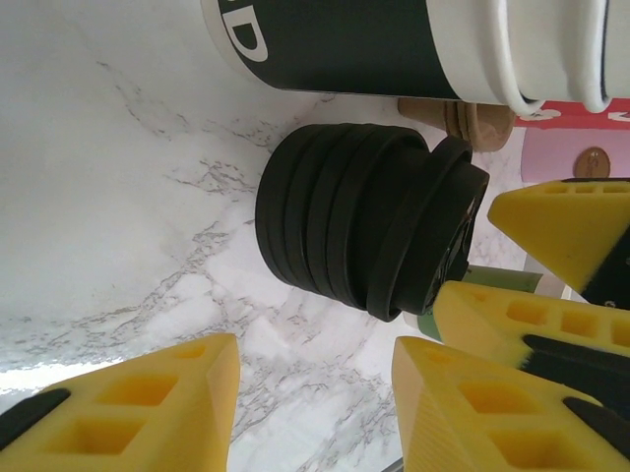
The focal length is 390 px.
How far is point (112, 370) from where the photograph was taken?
7.1 cm

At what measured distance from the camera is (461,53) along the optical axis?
89mm

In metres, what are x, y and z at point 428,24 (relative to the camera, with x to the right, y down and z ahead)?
(0.027, -0.049, 0.089)

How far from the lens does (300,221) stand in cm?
16.5

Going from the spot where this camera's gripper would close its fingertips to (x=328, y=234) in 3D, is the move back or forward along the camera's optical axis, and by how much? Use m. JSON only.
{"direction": "forward", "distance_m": 0.064}

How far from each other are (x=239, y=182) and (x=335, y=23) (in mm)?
83

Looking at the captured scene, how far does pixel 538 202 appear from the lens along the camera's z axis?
18.5 cm

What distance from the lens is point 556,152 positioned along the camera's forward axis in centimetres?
51.9

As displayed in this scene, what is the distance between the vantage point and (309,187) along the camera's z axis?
164mm

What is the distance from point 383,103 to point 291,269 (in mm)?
133

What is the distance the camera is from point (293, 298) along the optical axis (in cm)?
21.4

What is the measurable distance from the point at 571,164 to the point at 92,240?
576 millimetres

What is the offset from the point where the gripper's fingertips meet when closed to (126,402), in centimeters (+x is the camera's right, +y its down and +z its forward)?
(-3.5, 0.1, -2.5)

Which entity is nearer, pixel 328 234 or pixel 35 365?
pixel 35 365

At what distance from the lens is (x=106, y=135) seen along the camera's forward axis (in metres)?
0.126

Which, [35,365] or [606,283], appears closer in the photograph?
[35,365]

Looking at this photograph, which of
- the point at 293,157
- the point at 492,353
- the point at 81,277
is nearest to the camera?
the point at 492,353

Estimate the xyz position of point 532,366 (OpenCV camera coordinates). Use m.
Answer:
(0.054, 0.033, 0.095)

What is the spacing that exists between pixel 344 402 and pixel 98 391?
0.242 m

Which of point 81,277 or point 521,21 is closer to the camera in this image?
point 521,21

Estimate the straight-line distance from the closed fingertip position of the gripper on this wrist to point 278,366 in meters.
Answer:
0.128

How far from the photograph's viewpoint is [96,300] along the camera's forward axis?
132 millimetres

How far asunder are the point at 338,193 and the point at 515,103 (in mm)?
73

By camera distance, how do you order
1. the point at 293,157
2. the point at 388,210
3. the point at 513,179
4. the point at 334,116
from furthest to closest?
1. the point at 513,179
2. the point at 334,116
3. the point at 293,157
4. the point at 388,210

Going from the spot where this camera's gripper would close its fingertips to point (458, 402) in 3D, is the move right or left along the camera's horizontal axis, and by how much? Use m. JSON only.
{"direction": "right", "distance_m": 0.023}

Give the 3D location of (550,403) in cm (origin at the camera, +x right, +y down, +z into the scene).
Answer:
(3.8, 2.7, 6.2)
